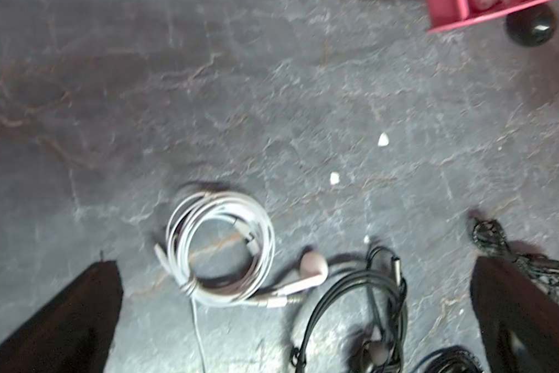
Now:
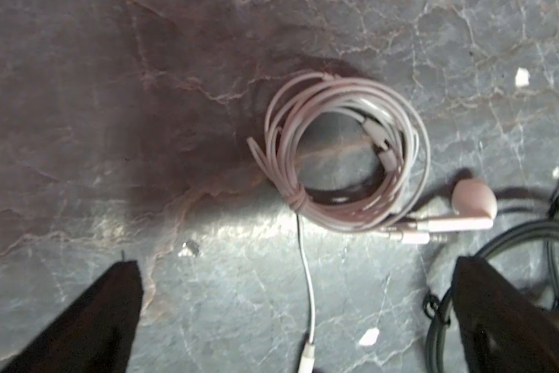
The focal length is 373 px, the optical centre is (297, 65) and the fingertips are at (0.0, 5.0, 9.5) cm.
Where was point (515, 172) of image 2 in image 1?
[340, 243]
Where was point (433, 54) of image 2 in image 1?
[276, 170]
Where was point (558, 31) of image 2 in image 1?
[351, 147]
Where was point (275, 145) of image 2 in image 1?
[173, 248]
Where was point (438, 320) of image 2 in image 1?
[299, 365]
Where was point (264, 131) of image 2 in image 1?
[165, 239]
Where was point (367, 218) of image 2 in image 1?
[241, 293]
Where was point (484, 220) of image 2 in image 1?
[318, 278]
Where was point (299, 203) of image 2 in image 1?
[190, 289]
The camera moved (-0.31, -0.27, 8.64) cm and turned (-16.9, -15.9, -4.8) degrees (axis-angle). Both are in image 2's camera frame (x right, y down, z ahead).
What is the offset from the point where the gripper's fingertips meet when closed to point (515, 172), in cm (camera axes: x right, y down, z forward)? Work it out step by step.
In image 1: (340, 243)
Lens distortion: small
Corrected for the turn = (340, 243) rotated by (16.9, 15.9, 4.8) degrees = (432, 135)
Shift in x = 432 - 515 = -83 px
Pixels from centre = 432 - 297 = 135 px
Depth = (focal length * move right - pixels from centre * move ahead) / shift = (373 * (-0.31) - 135 * 8.64) / (-83) = (-115.63 - 1166.4) / (-83) = -1282.03 / (-83) = 15.4 cm
Right of the camera ~ 9.0 cm
Down from the camera ~ 4.2 cm
Offset = (right, down, depth) - fingertips = (9.0, 4.2, 15.4) - (0.0, 5.0, 9.5) = (9.0, -0.8, 5.9) cm
Would the fingertips close on that exact spot? no
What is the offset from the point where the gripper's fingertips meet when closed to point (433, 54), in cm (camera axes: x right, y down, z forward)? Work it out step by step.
In image 1: (276, 170)
Lens distortion: small
Corrected for the turn = (276, 170) rotated by (16.9, 15.9, 4.8) degrees = (376, 60)
Shift in x = 376 - 433 = -57 px
Pixels from centre = 376 - 297 = 79 px
Depth = (focal length * move right - pixels from centre * move ahead) / shift = (373 * (-0.31) - 79 * 8.64) / (-57) = (-115.63 - 682.56) / (-57) = -798.19 / (-57) = 14.0 cm
Right of the camera = (x - centre x) * depth / focal length = (433 - 297) * 14.0 / 373 = 5.1 cm
Down from the camera = (y - centre y) * depth / focal length = (54 - 65) * 14.0 / 373 = -0.4 cm
Offset = (right, down, depth) - fingertips = (5.1, -0.4, 14.0) - (0.0, 5.0, 9.5) = (5.1, -5.4, 4.5) cm
Would the fingertips close on that exact spot? no
